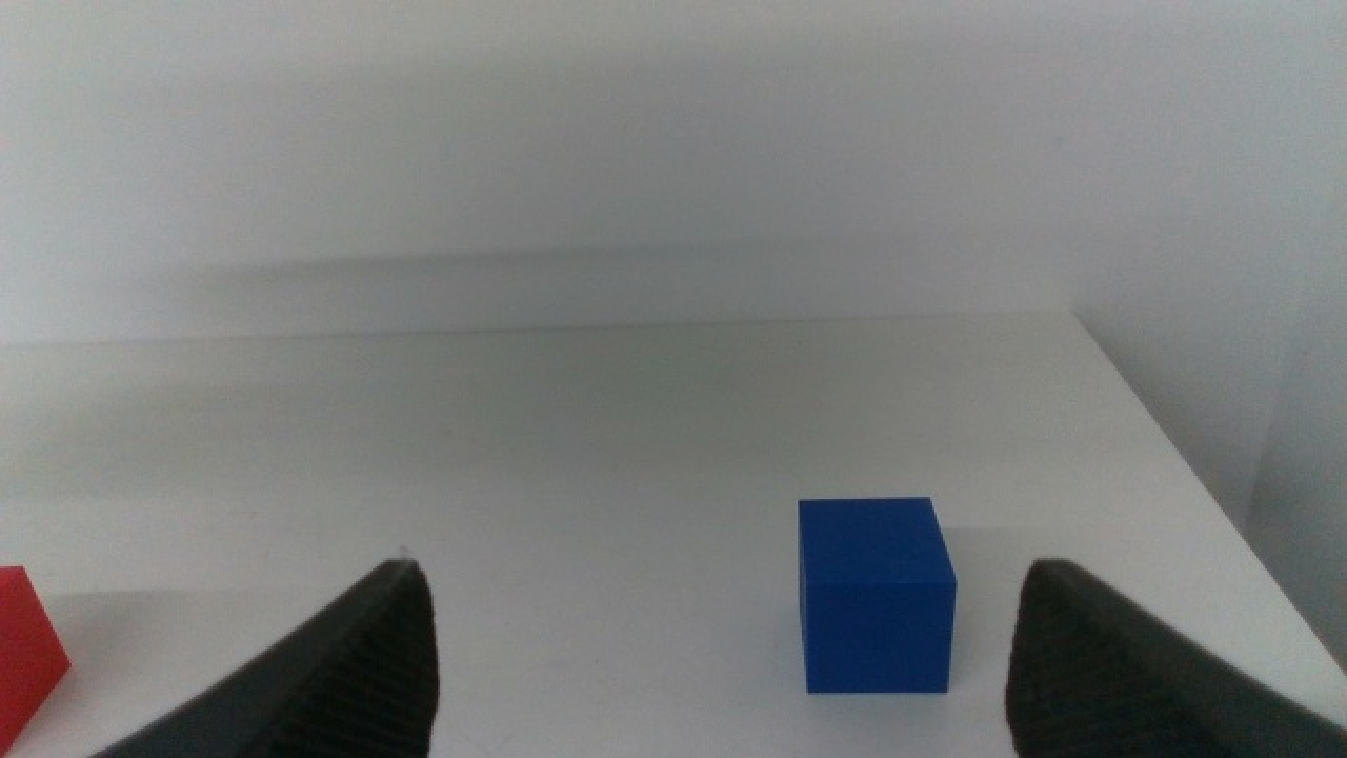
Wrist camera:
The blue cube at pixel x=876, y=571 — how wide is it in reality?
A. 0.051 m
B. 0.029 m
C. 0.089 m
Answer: A
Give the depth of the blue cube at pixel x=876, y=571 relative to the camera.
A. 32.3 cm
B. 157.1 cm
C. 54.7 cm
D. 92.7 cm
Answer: A
